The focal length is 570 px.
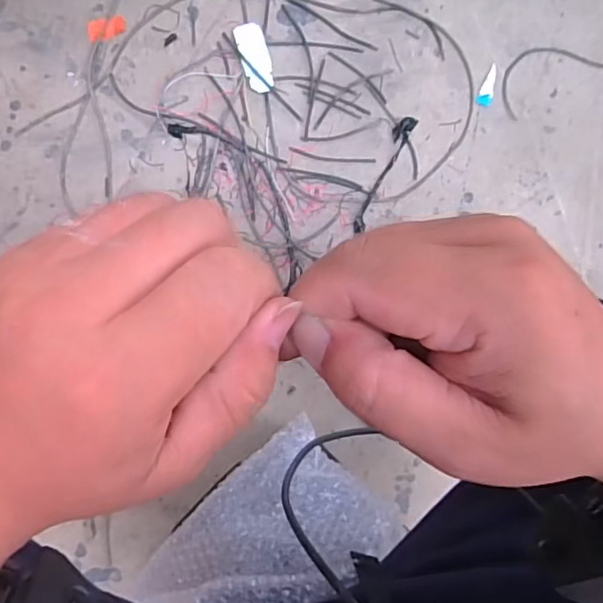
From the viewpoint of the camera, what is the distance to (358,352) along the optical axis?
0.524 ft

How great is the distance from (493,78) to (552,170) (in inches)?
5.99

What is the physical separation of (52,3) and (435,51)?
51.8 cm

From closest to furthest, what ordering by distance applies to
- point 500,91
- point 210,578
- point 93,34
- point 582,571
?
point 582,571, point 210,578, point 93,34, point 500,91

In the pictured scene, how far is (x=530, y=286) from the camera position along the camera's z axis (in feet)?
0.477

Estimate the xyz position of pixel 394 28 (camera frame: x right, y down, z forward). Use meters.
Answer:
(0.127, -0.374, 0.775)

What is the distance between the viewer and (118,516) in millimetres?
749

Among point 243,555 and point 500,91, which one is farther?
point 500,91

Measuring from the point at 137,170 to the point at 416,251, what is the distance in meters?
0.652

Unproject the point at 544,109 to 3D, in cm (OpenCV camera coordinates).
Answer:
(33.8, -27.0, 80.7)

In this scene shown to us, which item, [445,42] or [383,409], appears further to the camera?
[445,42]

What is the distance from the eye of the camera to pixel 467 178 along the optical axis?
0.798 meters

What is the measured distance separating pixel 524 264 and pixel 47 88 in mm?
740

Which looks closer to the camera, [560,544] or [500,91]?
[560,544]

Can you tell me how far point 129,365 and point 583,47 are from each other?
0.886m

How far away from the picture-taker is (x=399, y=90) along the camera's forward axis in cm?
78.1

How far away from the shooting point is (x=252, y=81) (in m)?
0.742

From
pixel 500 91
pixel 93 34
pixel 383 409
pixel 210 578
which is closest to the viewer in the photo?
pixel 383 409

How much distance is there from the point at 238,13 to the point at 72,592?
2.380ft

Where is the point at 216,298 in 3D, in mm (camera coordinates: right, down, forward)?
(-21, -1, 137)

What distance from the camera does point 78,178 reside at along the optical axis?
2.387 feet

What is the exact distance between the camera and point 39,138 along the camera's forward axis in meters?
0.717

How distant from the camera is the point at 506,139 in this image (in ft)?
2.636
